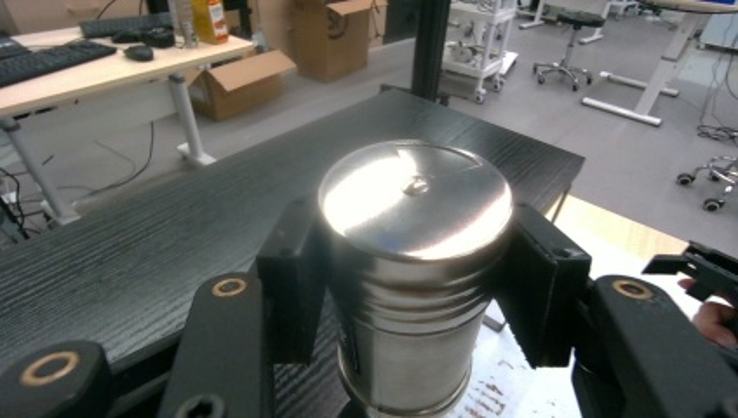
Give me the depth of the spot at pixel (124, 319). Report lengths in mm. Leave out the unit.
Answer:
167
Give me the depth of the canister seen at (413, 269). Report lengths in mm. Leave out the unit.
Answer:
58
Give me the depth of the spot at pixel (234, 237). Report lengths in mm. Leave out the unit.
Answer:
210
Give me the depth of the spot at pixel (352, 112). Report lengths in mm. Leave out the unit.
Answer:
344
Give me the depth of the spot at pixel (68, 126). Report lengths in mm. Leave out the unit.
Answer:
1368
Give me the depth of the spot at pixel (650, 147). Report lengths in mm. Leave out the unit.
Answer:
2239
